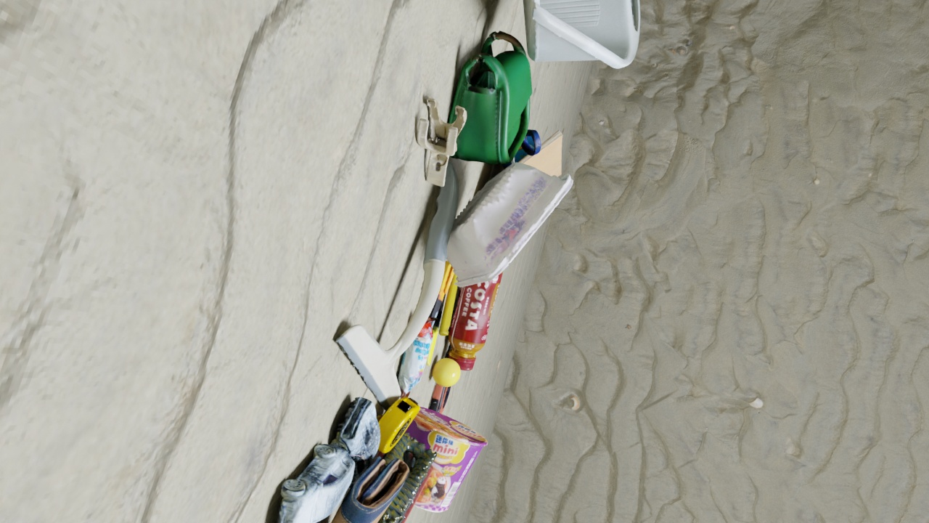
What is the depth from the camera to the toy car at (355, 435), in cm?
59.1
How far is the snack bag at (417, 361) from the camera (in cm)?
73.9
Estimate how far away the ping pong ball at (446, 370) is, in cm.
94.3
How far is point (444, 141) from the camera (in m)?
0.584
